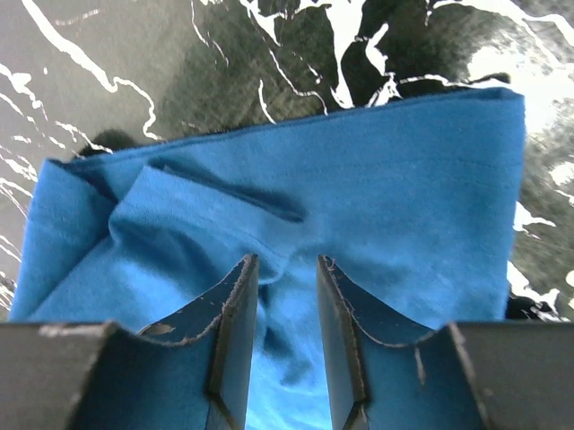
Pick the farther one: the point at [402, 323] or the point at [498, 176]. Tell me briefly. Farther: the point at [498, 176]
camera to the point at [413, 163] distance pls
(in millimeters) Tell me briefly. 122 mm or so.
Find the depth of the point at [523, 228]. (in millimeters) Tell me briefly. Somewhere near 126 mm.
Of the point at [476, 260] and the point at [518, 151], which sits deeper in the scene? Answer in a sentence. The point at [476, 260] lies farther out.
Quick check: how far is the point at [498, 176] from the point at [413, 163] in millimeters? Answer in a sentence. It's about 27 mm.
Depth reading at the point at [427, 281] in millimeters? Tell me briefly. 143 mm.
